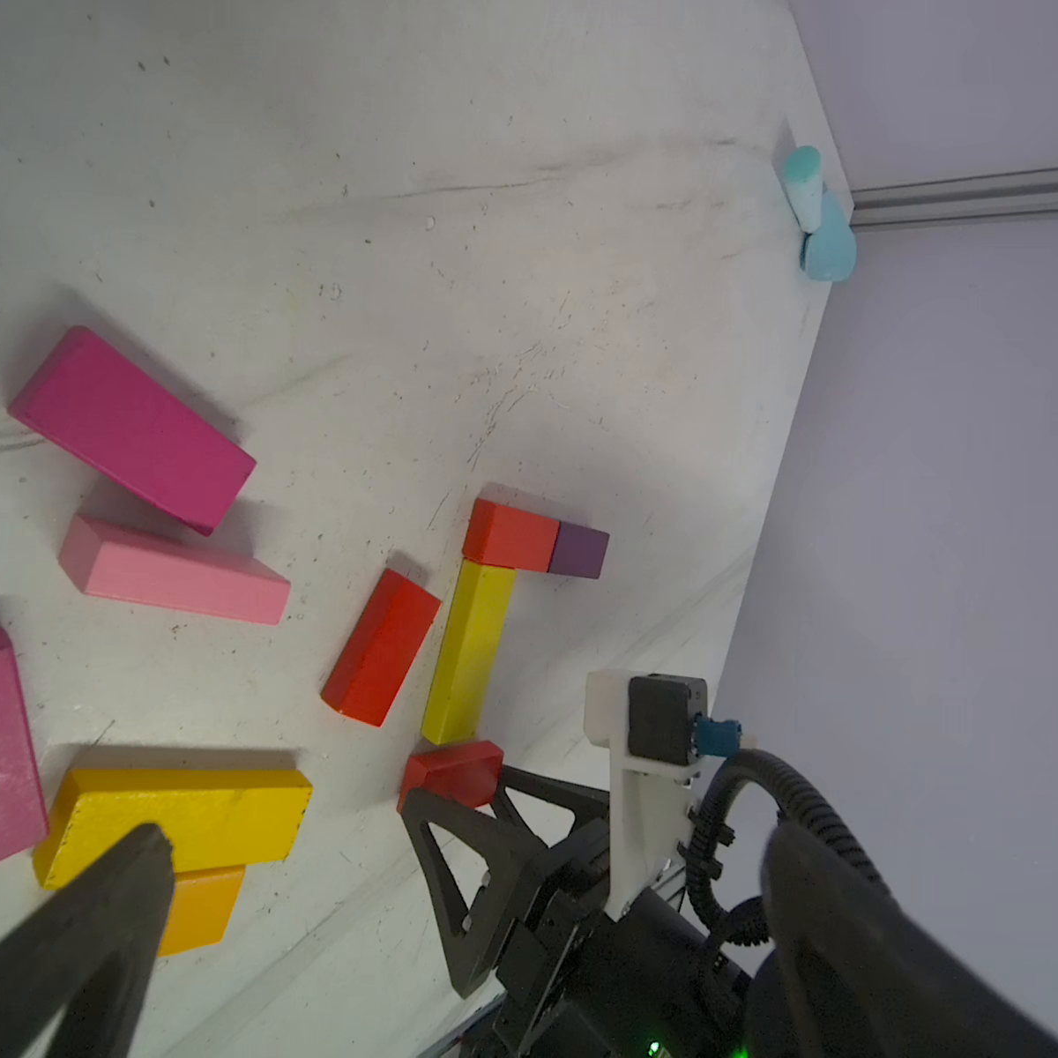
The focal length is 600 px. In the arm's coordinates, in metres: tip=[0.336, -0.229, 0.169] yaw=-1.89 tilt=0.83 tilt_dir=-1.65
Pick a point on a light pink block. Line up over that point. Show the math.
Light pink block: at (176, 573)
Where the gripper would land: (174, 618)
Gap right in the picture ≈ 0.002 m
Gap up in the picture ≈ 0.012 m
Picture right, in the arm's axes = (cos(yaw), sin(yaw)) = (cos(-1.89), sin(-1.89)) = (-0.314, -0.949)
Picture up, in the arm's axes = (-sin(yaw), cos(yaw)) = (0.949, -0.314)
Move = gap right × picture right + gap up × picture up = 0.002 × (-0.314, -0.949) + 0.012 × (0.949, -0.314) = (0.011, -0.006) m
Target = tip + move = (0.336, -0.229) + (0.011, -0.006) = (0.347, -0.235) m
Length of the move = √(0.011² + (-0.006)²) = 0.013 m
Lined up before the move (within 0.02 m)? 0.013 < 0.02, so yes
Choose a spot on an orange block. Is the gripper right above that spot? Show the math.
Orange block: at (199, 906)
Where the gripper would land: (174, 618)
Gap right in the picture ≈ -0.001 m
Gap up in the picture ≈ -0.114 m
Picture right, in the arm's axes = (cos(yaw), sin(yaw)) = (cos(-1.89), sin(-1.89)) = (-0.314, -0.949)
Picture up, in the arm's axes = (-sin(yaw), cos(yaw)) = (0.949, -0.314)
Move = gap right × picture right + gap up × picture up = -0.001 × (-0.314, -0.949) + (-0.114) × (0.949, -0.314) = (-0.108, 0.037) m
Target = tip + move = (0.336, -0.229) + (-0.108, 0.037) = (0.228, -0.192) m
Length of the move = √((-0.108)² + 0.037²) = 0.114 m
Lined up (within 0.02 m)? 0.114 ≥ 0.02, so no
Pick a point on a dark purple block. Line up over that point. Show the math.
Dark purple block: at (580, 549)
Where the gripper would land: (174, 618)
Gap right in the picture ≈ 0.236 m
Gap up in the picture ≈ -0.045 m (measured in the arm's xy plane; from this camera angle, the point appears above the landing spot)
Picture right, in the arm's axes = (cos(yaw), sin(yaw)) = (cos(-1.89), sin(-1.89)) = (-0.314, -0.949)
Picture up, in the arm's axes = (-sin(yaw), cos(yaw)) = (0.949, -0.314)
Move = gap right × picture right + gap up × picture up = 0.236 × (-0.314, -0.949) + (-0.045) × (0.949, -0.314) = (-0.117, -0.210) m
Target = tip + move = (0.336, -0.229) + (-0.117, -0.210) = (0.219, -0.439) m
Length of the move = √((-0.117)² + (-0.210)²) = 0.240 m
Lined up before the move (within 0.02 m)? 0.240 ≥ 0.02, so no
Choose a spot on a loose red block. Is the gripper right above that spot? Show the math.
Loose red block: at (385, 647)
Where the gripper would land: (174, 618)
Gap right in the picture ≈ 0.088 m
Gap up in the picture ≈ -0.049 m
Picture right, in the arm's axes = (cos(yaw), sin(yaw)) = (cos(-1.89), sin(-1.89)) = (-0.314, -0.949)
Picture up, in the arm's axes = (-sin(yaw), cos(yaw)) = (0.949, -0.314)
Move = gap right × picture right + gap up × picture up = 0.088 × (-0.314, -0.949) + (-0.049) × (0.949, -0.314) = (-0.074, -0.068) m
Target = tip + move = (0.336, -0.229) + (-0.074, -0.068) = (0.262, -0.297) m
Length of the move = √((-0.074)² + (-0.068)²) = 0.100 m
Lined up (within 0.02 m)? 0.100 ≥ 0.02, so no
